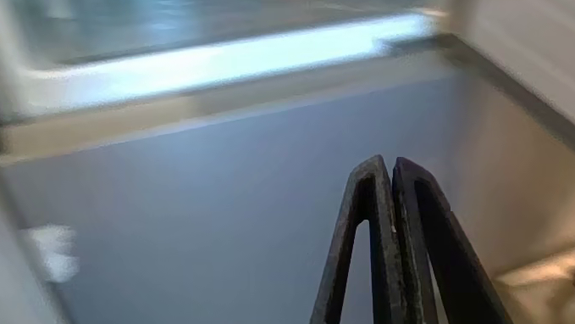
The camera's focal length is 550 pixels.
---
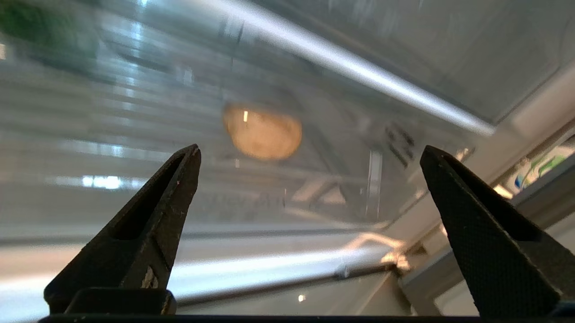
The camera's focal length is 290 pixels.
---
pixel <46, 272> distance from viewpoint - 16.8 cm
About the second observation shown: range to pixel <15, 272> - 16.0 cm
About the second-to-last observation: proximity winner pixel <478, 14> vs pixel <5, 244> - pixel <478, 14>
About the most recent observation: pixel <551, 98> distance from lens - 21.9 cm
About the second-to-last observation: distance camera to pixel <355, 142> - 73.1 cm
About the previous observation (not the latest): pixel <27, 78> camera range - 60.6 cm
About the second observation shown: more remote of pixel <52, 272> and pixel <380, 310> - pixel <380, 310>
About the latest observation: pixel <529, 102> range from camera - 21.9 cm
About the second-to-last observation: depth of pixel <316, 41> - 69.5 cm
